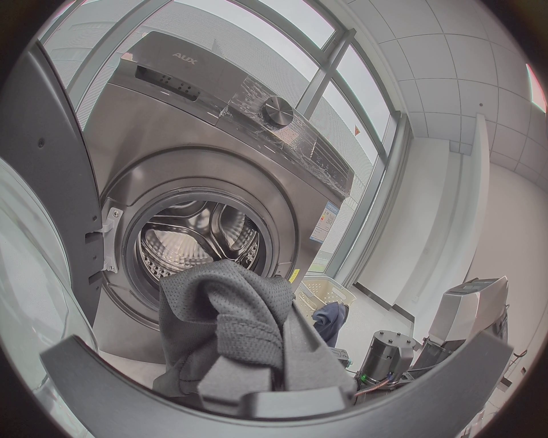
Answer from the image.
Prompt: Where along the depth axis is point <365, 196>, counting from the camera?
Response: Around 188.1 cm.

Prompt: Let me know how far beyond point <312, 308> point <349, 154> sits along the viewing direction.
Response: Around 86.2 cm.

Prompt: I'd like the distance from the camera to point <223, 128>.
Response: Around 21.1 cm.

Prompt: Let me know the depth of point <163, 149>.
Response: Around 18.3 cm.

Prompt: I need to know which is nearer the camera, point <257, 120> or point <344, 144>.
Response: Point <257, 120>.

Prompt: Report the point-to-point distance between point <312, 308> and point <365, 196>.
Response: Around 185.0 cm.

Prompt: Could you tell me how far apart point <349, 154> and point <163, 149> really are?
Response: Around 174.8 cm.

